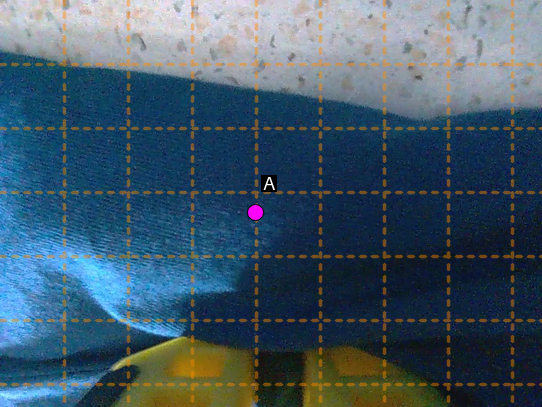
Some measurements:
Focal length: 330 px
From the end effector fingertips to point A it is 4.2 cm.
